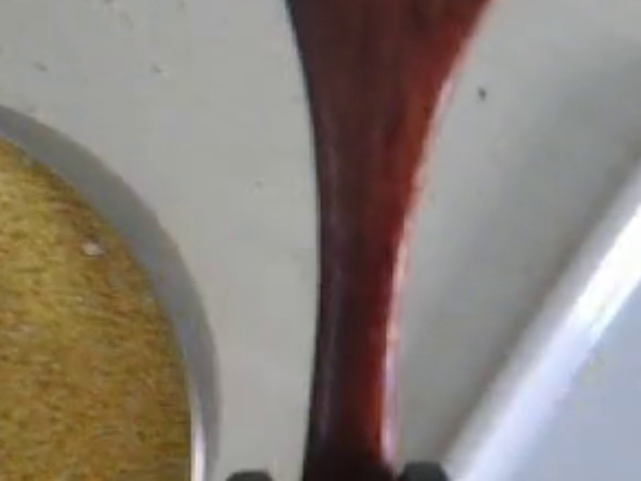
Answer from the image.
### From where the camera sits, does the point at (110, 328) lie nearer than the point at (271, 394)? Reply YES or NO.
YES

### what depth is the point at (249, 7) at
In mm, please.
276

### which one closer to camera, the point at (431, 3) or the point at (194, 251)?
point at (431, 3)

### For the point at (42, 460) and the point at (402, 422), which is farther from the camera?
point at (402, 422)

